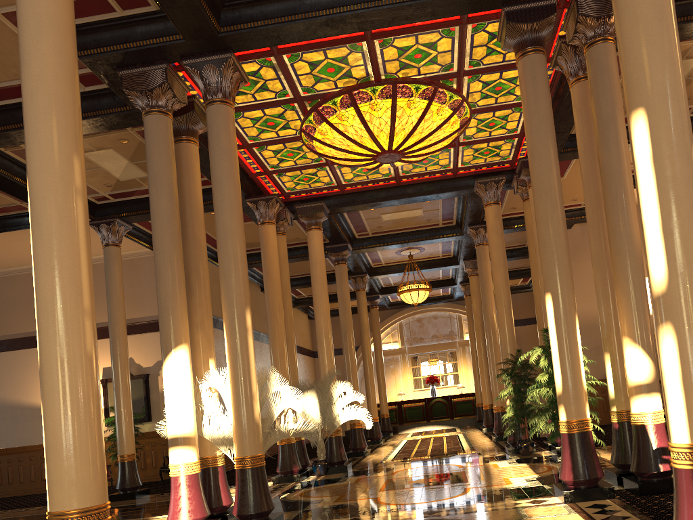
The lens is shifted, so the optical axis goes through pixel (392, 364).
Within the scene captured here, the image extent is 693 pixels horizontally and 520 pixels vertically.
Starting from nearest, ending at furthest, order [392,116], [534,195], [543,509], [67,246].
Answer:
1. [67,246]
2. [543,509]
3. [534,195]
4. [392,116]

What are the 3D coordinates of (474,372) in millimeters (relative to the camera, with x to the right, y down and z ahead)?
(3325, 293, 24051)

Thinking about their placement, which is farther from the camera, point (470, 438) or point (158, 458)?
point (470, 438)

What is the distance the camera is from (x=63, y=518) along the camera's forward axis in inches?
145

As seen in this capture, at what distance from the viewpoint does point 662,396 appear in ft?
56.1

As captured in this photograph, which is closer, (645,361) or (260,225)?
(645,361)

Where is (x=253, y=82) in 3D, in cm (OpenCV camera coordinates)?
(-207, -408, 850)

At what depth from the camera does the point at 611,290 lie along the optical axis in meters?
7.65

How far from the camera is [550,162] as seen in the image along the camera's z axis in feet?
22.9

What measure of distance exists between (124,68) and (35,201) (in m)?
4.51

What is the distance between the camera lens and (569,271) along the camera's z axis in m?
6.93

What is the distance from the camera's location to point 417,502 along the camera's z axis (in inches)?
310

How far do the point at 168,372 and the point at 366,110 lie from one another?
196 inches

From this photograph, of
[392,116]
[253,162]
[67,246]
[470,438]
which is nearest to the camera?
[67,246]

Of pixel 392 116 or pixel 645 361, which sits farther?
pixel 392 116

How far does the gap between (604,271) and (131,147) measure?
8047 mm

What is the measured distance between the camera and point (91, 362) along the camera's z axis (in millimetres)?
3880

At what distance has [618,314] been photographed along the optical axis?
7.01 meters

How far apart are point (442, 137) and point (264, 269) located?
4464 mm

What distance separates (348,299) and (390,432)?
903 cm

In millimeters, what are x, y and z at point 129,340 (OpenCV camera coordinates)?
(-7207, -674, 16087)

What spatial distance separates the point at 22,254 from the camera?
1544 cm

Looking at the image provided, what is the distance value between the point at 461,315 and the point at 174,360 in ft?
73.7
